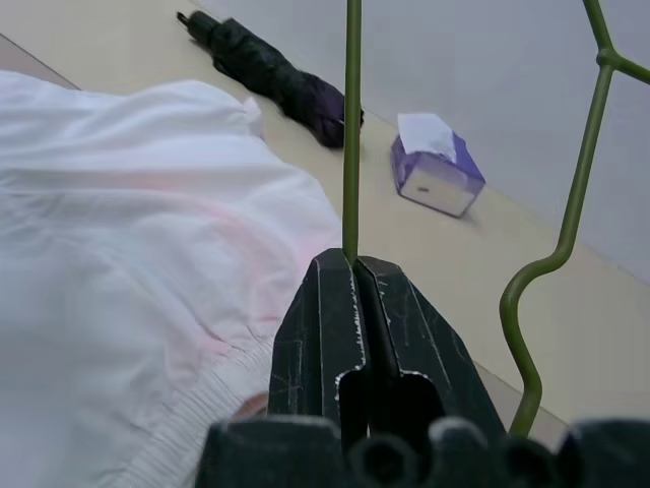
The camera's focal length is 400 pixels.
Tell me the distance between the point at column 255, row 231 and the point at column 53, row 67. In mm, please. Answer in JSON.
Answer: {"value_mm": 295}
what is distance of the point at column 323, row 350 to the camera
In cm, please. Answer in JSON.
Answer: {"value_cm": 6.1}
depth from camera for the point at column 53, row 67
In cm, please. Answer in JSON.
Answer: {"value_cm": 39.9}
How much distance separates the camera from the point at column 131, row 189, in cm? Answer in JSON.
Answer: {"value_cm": 29.6}
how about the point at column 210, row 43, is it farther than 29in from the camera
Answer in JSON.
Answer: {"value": false}
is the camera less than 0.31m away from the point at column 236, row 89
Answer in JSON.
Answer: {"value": false}
